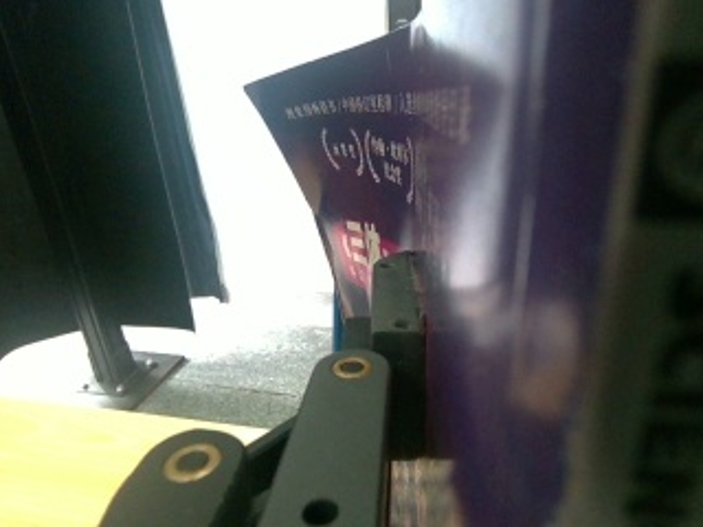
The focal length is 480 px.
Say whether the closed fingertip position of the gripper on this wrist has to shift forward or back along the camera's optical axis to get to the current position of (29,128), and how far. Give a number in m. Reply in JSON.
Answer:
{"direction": "forward", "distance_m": 1.155}

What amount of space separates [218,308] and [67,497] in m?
1.60

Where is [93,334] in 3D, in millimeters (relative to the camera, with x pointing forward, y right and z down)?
(1507, -774, 216)

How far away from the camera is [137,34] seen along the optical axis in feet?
4.09

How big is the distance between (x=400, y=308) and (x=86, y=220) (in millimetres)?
1526

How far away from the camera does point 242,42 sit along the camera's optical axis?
1.62m

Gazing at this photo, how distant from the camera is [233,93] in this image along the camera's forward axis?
1.69 meters

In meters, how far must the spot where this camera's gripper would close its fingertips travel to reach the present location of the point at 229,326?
1.85

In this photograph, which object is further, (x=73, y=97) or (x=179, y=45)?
(x=179, y=45)

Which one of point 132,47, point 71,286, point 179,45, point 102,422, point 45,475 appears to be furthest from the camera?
point 179,45

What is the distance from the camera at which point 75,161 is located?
1.34 metres

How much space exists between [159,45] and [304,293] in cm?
100.1

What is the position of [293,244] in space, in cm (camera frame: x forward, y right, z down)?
(188.7, -22.1, -7.2)

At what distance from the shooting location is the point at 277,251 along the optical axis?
75.21 inches

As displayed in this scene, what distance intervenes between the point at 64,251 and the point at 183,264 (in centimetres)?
31.1

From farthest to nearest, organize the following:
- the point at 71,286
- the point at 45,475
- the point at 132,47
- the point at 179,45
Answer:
1. the point at 179,45
2. the point at 71,286
3. the point at 132,47
4. the point at 45,475

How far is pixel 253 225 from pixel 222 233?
0.13m

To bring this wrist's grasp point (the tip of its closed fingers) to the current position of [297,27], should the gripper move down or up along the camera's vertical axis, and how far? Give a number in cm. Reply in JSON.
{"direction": "up", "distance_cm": 77.7}

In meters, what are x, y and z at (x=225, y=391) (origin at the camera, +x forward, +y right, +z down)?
(1.515, -0.386, 0.398)

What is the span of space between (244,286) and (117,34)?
104.1 centimetres

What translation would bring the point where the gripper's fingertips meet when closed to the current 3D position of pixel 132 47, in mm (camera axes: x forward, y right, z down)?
(1109, -554, -540)

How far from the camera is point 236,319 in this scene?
1.92m

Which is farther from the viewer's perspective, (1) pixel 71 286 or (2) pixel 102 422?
(1) pixel 71 286

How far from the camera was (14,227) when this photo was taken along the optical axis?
1365mm

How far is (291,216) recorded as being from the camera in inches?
72.33

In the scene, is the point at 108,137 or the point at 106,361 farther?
the point at 106,361

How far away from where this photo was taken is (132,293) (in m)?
1.51
